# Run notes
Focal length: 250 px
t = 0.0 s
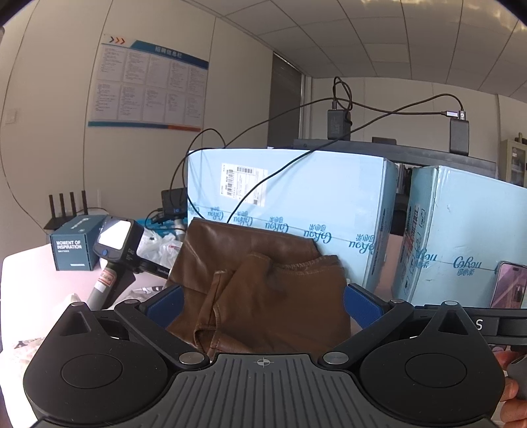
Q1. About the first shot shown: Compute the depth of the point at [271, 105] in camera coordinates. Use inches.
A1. 119.7 in

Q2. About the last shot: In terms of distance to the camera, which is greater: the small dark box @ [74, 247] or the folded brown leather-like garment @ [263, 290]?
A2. the small dark box

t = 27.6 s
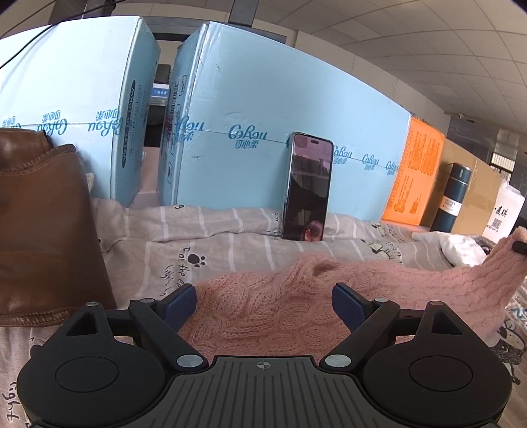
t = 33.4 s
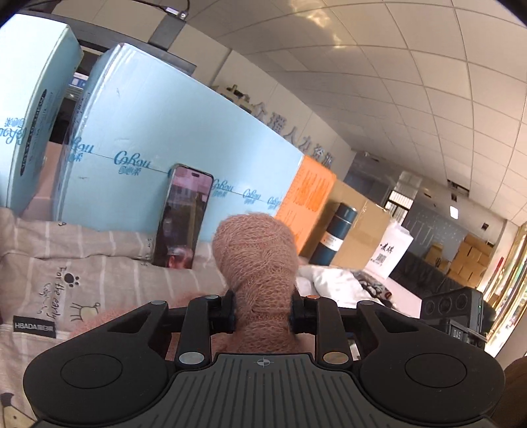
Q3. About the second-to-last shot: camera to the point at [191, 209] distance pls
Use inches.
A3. 11.9 in

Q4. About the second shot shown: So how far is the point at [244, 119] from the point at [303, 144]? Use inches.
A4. 3.6 in

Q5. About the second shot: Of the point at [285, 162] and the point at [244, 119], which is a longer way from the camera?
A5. the point at [285, 162]

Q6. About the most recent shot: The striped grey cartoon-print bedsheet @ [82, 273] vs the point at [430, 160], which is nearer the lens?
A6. the striped grey cartoon-print bedsheet @ [82, 273]

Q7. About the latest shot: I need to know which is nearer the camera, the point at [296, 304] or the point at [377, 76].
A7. the point at [296, 304]

